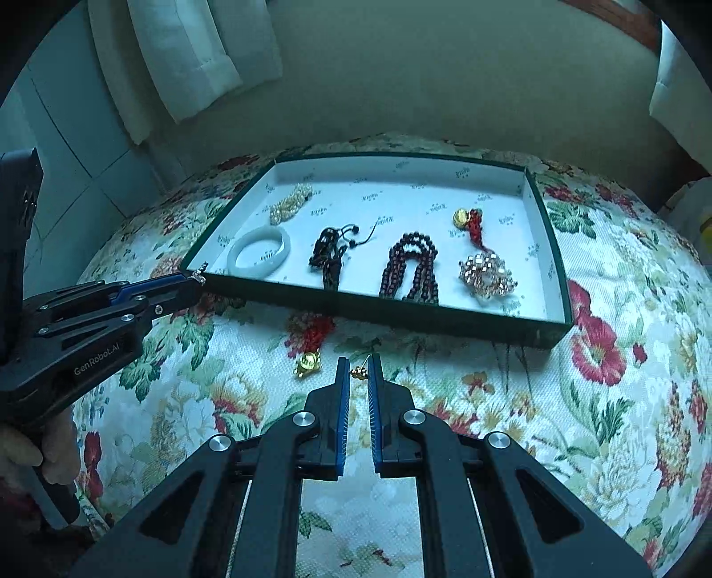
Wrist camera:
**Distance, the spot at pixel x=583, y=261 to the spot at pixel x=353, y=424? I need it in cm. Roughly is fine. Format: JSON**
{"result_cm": 25}

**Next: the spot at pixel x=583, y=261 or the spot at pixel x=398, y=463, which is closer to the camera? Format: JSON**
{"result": "spot at pixel x=398, y=463"}

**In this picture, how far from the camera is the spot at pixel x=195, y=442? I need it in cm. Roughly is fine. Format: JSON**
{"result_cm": 16}

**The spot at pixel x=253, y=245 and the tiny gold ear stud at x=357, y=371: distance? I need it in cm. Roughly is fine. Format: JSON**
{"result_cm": 18}

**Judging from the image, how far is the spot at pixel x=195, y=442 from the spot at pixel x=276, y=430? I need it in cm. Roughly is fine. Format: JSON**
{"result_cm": 15}

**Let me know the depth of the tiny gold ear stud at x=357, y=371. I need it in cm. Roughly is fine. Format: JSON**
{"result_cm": 18}

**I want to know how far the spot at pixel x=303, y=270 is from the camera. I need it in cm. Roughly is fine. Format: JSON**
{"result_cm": 24}

